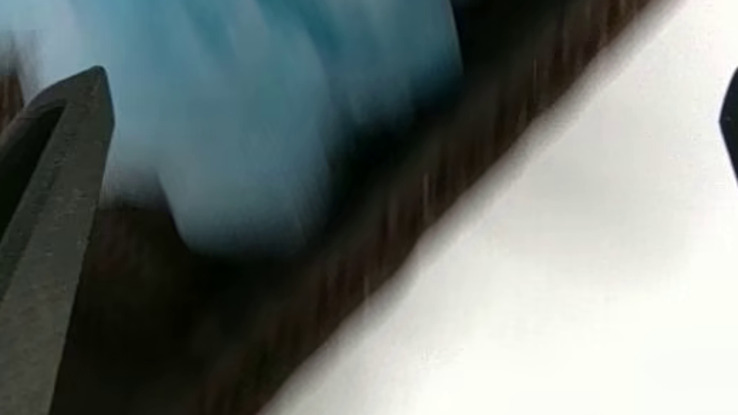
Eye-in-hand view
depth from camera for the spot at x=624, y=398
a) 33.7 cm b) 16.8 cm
a) 33.7 cm
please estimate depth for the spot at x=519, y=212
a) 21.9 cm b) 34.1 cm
b) 34.1 cm
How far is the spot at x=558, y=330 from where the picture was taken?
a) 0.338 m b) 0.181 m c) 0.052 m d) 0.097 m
a) 0.338 m
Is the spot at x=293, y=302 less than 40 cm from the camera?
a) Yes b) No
a) Yes
